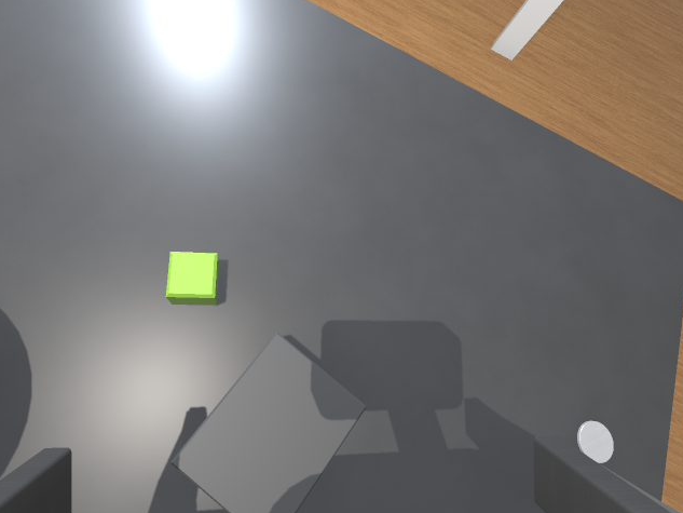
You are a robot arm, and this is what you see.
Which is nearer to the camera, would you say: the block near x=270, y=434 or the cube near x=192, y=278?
The block
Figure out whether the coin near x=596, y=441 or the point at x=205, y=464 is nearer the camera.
The point at x=205, y=464
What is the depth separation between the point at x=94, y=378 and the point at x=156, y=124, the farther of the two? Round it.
2 in
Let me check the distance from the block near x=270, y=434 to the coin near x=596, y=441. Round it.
8 in
